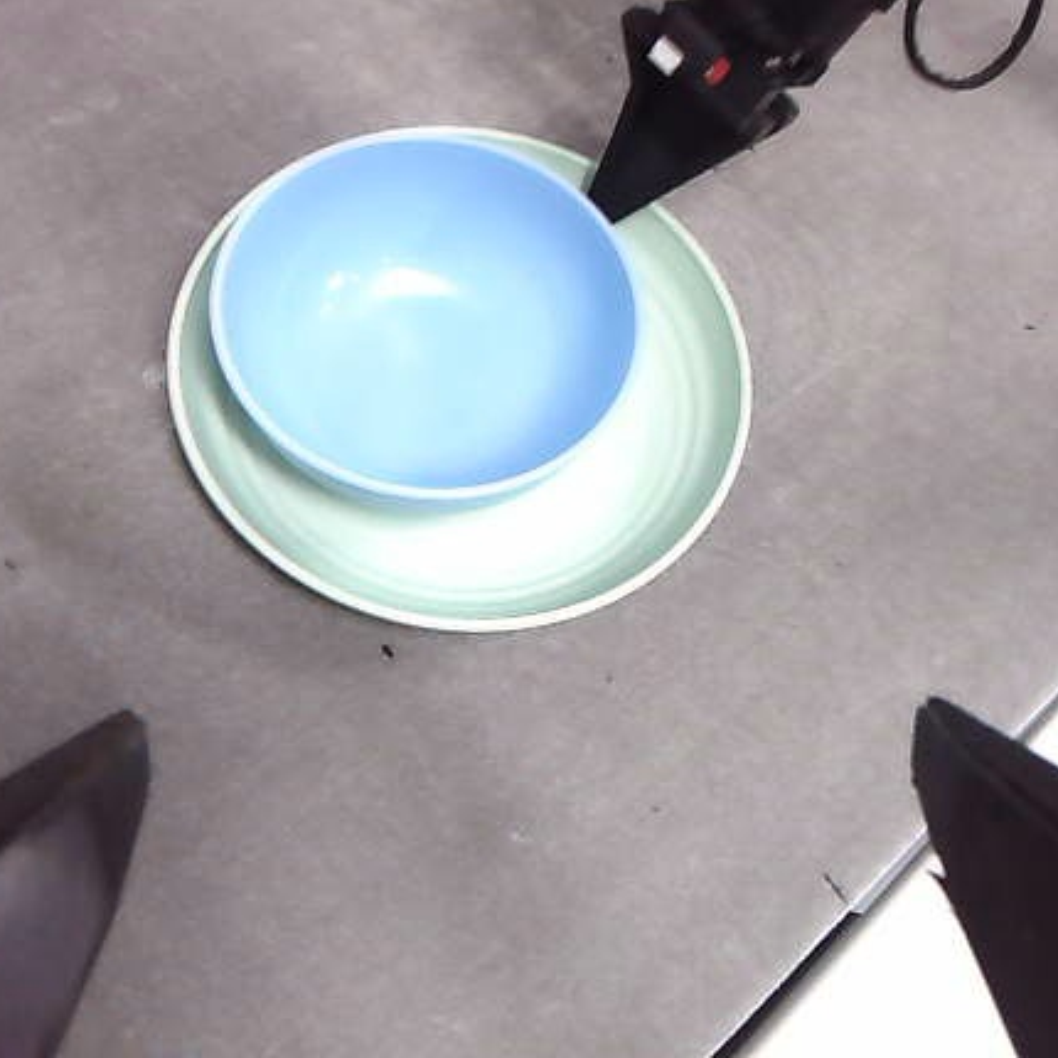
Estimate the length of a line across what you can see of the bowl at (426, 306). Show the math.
Real size ≈ 14.8 cm
Edge pixels: (210, 318), (636, 318)
Size in pixels = 636 - 210 = 426 px
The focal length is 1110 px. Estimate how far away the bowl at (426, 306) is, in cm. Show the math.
Distance = focal length × real size / size in pixels = 1110 × 14.8 / 426 = 38.6 cm
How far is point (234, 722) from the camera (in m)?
0.346
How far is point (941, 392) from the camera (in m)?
0.461
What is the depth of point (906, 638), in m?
0.398
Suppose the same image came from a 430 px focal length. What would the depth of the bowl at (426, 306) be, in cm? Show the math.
Distance = focal length × real size / size in pixels = 430 × 14.8 / 426 = 14.9 cm
